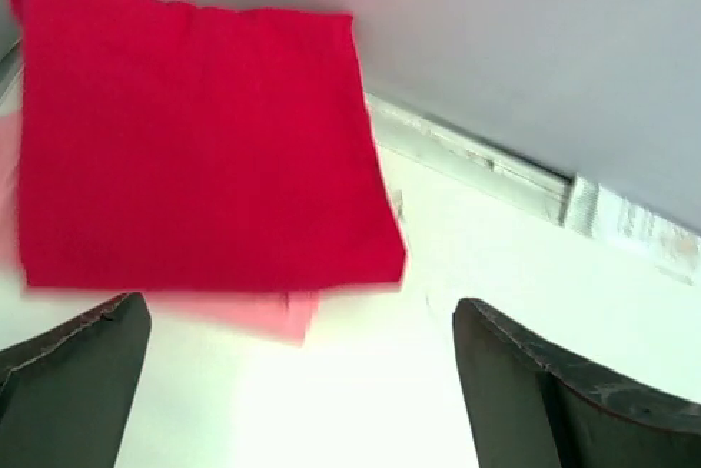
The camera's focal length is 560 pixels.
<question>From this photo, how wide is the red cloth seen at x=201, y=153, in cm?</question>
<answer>Something like 20.7 centimetres.</answer>
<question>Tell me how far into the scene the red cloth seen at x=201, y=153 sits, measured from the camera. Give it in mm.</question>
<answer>Its depth is about 341 millimetres.</answer>
